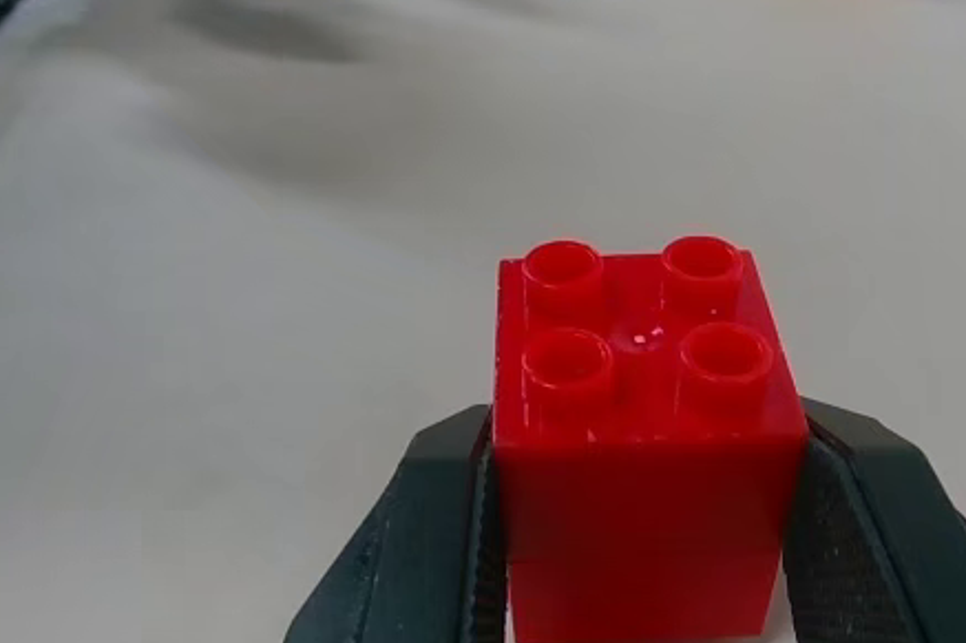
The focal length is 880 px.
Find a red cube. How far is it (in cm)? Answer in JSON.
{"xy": [646, 412], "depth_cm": 8.3}
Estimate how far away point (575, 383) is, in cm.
8.2
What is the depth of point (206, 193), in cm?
19.1
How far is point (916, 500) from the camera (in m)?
0.070
